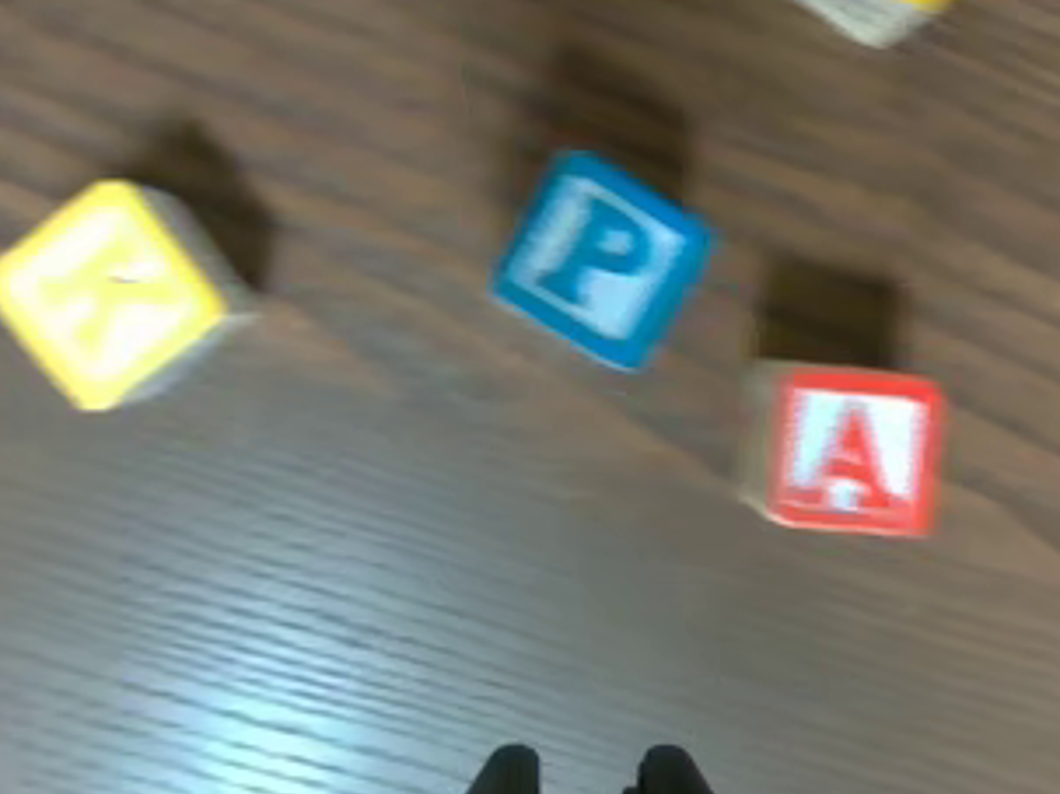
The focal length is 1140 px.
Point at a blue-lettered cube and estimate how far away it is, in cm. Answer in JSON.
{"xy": [606, 257], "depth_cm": 20.2}
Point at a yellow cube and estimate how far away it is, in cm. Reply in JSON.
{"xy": [117, 292], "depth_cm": 19.6}
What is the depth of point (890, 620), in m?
0.244
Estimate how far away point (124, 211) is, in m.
0.195
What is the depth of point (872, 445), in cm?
20.9
